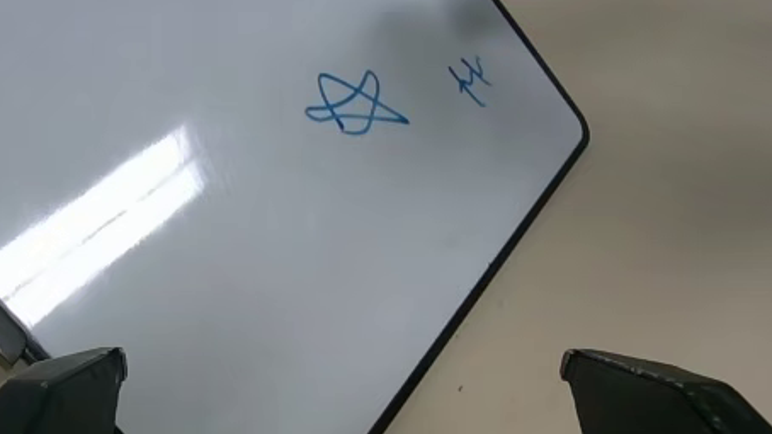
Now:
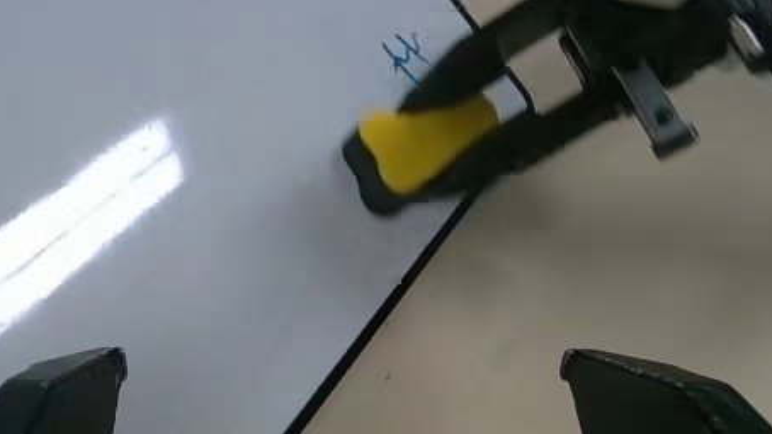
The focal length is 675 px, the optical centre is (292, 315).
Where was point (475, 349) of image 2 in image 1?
[547, 360]
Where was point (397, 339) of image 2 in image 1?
[469, 350]
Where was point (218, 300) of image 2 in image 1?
[301, 307]
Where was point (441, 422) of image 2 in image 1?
[517, 431]
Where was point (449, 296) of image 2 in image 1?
[518, 309]
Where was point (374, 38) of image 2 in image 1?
[441, 59]
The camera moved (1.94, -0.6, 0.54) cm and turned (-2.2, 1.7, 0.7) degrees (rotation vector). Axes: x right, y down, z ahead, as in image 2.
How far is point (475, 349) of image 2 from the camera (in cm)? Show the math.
Match in image 1: (547, 360)
Lens distortion: small
With the camera's turn undone = (547, 360) rotated by (2.2, -1.7, -0.7) degrees = (524, 331)
Disparity in x = 524 - 475 = 49 px
Pixels from centre = 524 - 292 = 232 px
Depth = (focal length * move right - pixels from centre * move ahead) / disparity = (675 * 1.94 - 232 * 0.54) / 49 = (1309.5 - 125.28) / 49 = 1184.22 / 49 = 24.2 cm
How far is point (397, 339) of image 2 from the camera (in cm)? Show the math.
Match in image 1: (469, 350)
Lens distortion: small
With the camera's turn undone = (469, 350) rotated by (2.2, -1.7, -0.7) degrees = (448, 322)
Disparity in x = 448 - 397 = 51 px
Pixels from centre = 448 - 292 = 156 px
Depth = (focal length * move right - pixels from centre * move ahead) / disparity = (675 * 1.94 - 156 * 0.54) / 51 = (1309.5 - 84.24) / 51 = 1225.26 / 51 = 24.0 cm
